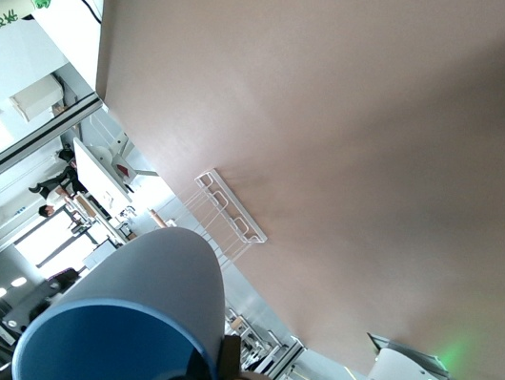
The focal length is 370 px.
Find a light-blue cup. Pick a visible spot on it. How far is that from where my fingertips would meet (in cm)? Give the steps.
Where the fingertips would meet: pixel (221, 357), depth ≈ 16.4 cm
Light-blue cup: pixel (130, 326), depth ≈ 20.4 cm
Forward = object depth − fingertip depth = 20.4 − 16.4 = 4.0 cm
Right of the fingertips ≈ -5.3 cm
Down from the fingertips ≈ -0.3 cm
Total distance = √(forward² + right² + down²) = √(4.0² + (-5.3)² + (-0.3)²) = 6.6 cm
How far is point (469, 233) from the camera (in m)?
0.446
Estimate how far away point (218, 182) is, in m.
0.913
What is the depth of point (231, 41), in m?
0.530
